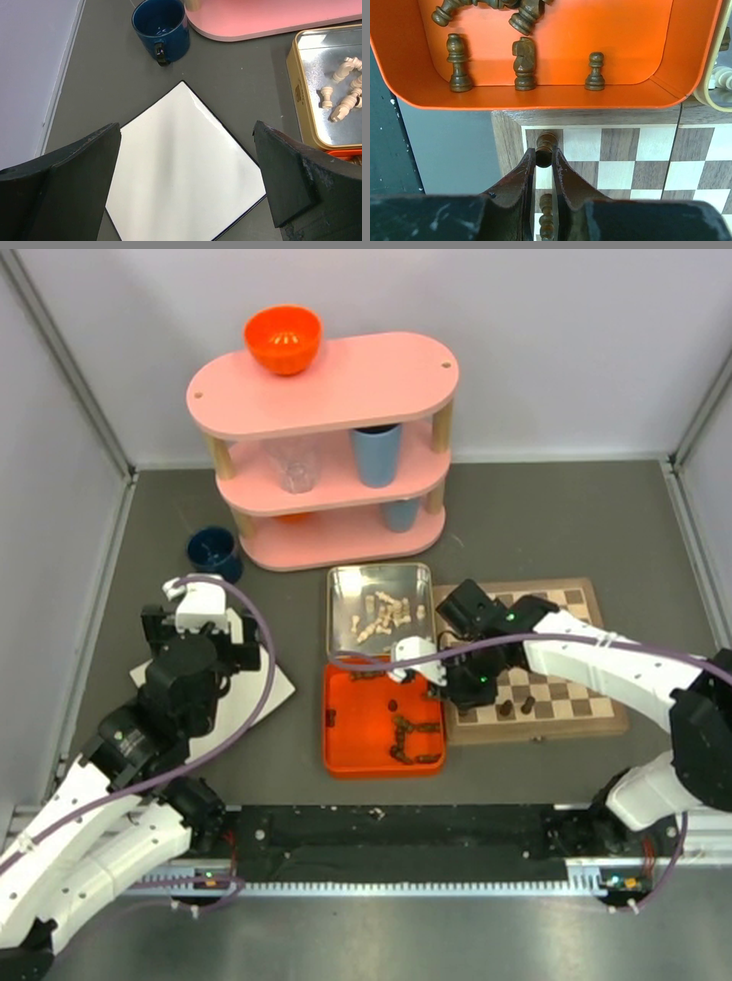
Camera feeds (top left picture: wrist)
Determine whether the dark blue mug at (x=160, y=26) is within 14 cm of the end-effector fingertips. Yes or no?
No
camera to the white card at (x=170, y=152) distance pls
35.7 cm
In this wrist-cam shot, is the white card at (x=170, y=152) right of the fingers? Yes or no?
No
